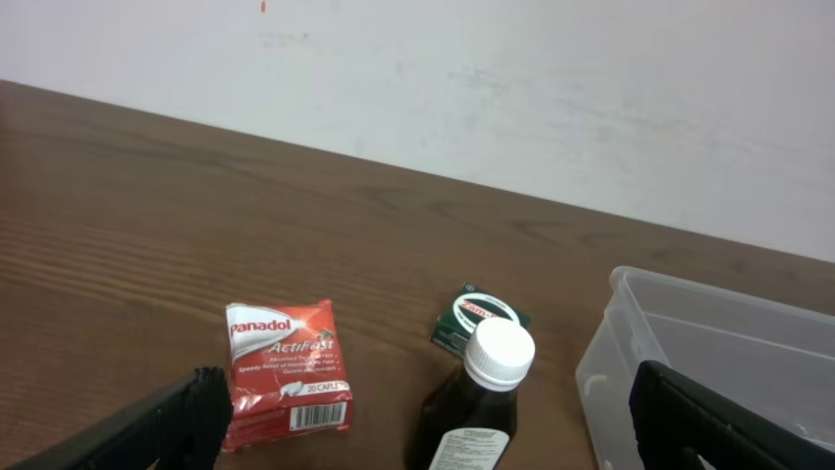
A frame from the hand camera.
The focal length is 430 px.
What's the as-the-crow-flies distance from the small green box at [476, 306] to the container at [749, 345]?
The real-world distance between the small green box at [476, 306] and the container at [749, 345] is approximately 0.211 meters.
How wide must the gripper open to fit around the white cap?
Edge to edge, the white cap spans 0.029 meters.
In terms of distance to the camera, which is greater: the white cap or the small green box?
Of the white cap and the small green box, the one sitting further away is the small green box.
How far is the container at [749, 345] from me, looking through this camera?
Relative to the camera, the container at [749, 345] sits at a depth of 0.324 meters.
